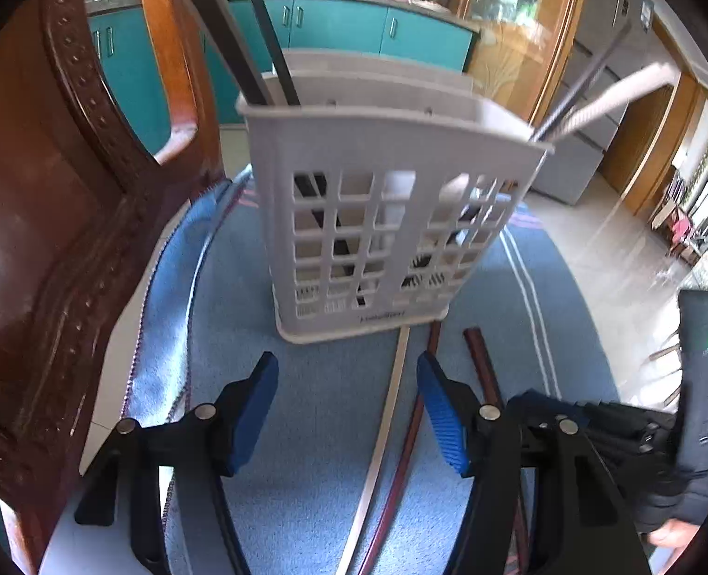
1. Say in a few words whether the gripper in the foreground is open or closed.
It is open.
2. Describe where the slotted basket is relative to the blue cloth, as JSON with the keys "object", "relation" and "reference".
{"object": "slotted basket", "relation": "on", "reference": "blue cloth"}
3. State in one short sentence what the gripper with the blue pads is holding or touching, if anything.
The gripper is not holding anything.
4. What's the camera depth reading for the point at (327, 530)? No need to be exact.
Looking through the camera, the point at (327, 530) is about 12 cm away.
